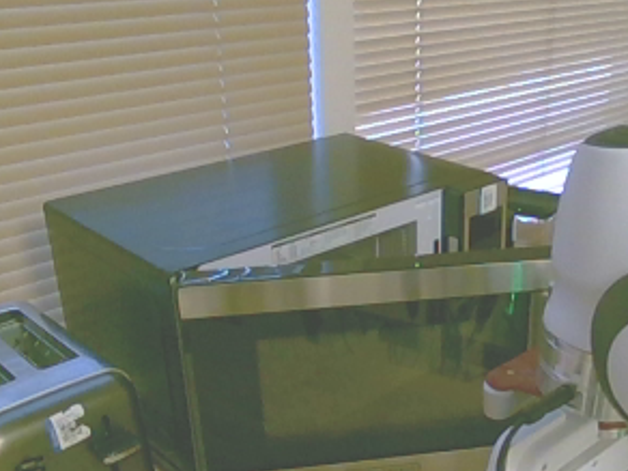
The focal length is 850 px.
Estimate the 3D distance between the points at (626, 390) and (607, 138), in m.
0.16
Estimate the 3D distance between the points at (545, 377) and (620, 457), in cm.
9.0
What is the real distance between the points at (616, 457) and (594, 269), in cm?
15.7
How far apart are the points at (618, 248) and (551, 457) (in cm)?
13.3
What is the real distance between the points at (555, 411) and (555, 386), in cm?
2.1
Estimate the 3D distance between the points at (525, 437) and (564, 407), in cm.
3.8
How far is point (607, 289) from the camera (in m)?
0.50
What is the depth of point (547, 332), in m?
0.55
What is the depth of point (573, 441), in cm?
53.0
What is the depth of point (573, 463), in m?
0.55
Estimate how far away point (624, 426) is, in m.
0.55
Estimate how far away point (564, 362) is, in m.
0.53
